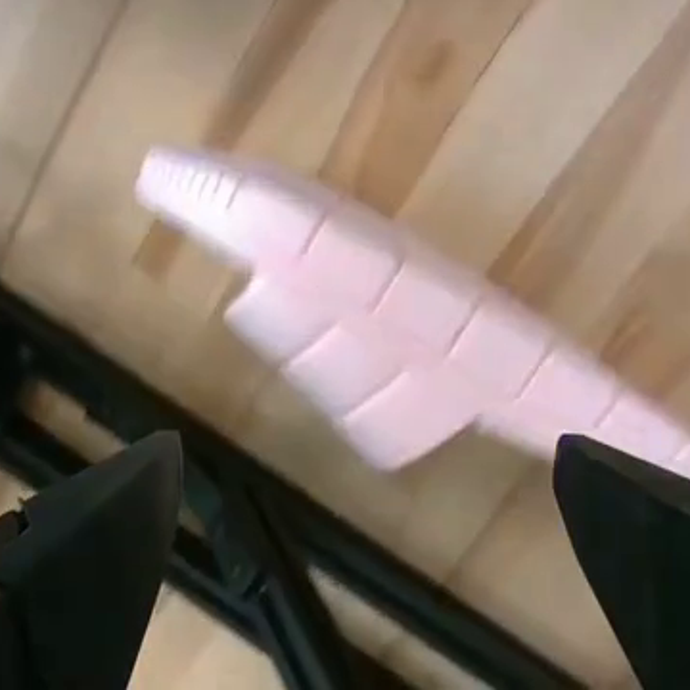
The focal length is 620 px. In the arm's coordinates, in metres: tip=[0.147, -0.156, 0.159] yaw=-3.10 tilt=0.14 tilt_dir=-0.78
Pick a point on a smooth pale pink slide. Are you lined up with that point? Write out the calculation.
Smooth pale pink slide: at (413, 351)
Spot straight below the gripper: (375, 348)
Gap right in the image ~ 0.011 m
Gap up in the image ~ -0.001 m
Image right, in the arm's axes = (cos(yaw), sin(yaw)) = (cos(-3.10), sin(-3.10)) = (-0.999, -0.042)
Image up, in the arm's axes = (-sin(yaw), cos(yaw)) = (0.042, -0.999)
Move = gap right * image right + gap up * image up = 0.011 * (-0.999, -0.042) + (-0.001) * (0.042, -0.999) = (-0.011, 0.001) m
Target = tip + move = (0.147, -0.156) + (-0.011, 0.001) = (0.136, -0.155) m
Length of the move = sqrt((-0.011)**2 + 0.001**2) = 0.011 m
Lined up (within 0.02 m)? 0.011 < 0.02, so yes
